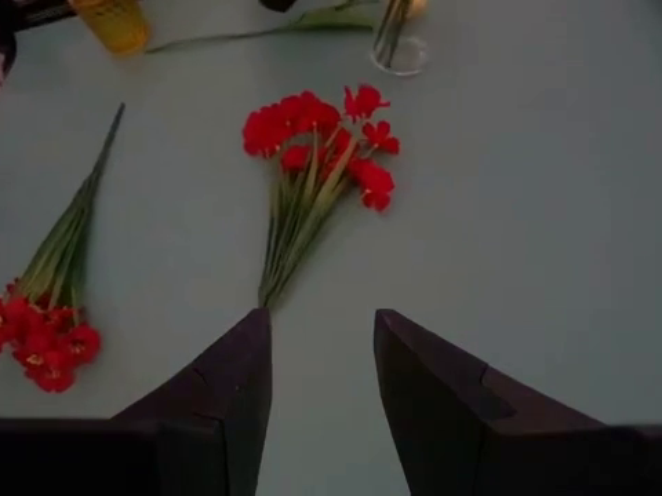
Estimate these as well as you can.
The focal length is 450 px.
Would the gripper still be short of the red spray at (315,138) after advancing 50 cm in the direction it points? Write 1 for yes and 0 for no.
0

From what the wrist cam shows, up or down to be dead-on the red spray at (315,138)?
To point right at the red spray at (315,138), the image-frame shift for the gripper is up.

